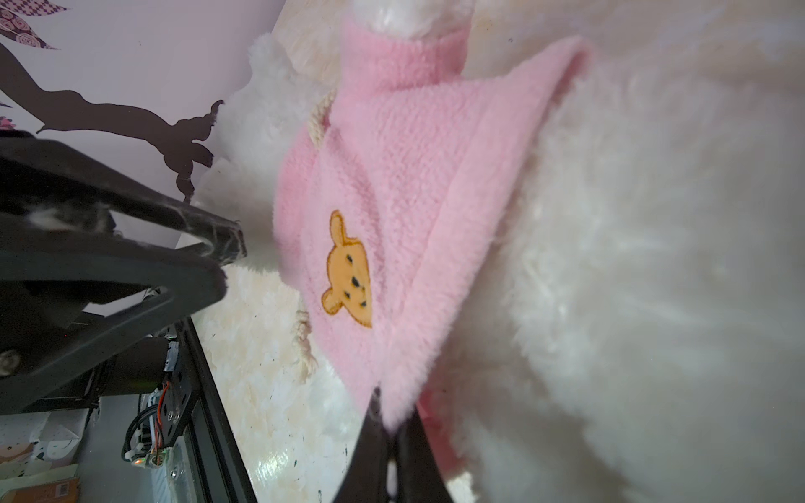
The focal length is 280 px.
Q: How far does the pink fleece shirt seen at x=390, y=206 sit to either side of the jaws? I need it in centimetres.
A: Right: 0.1 cm
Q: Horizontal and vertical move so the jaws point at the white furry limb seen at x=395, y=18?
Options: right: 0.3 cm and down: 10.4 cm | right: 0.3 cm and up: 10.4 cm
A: right: 0.3 cm and up: 10.4 cm
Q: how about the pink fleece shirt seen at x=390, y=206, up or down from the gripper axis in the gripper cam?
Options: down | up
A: up
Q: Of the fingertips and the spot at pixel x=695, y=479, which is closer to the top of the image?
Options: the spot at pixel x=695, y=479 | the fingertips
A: the fingertips
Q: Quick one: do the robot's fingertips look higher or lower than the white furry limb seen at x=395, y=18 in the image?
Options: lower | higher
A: lower
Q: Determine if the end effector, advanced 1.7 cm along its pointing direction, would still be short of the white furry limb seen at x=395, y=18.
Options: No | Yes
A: Yes
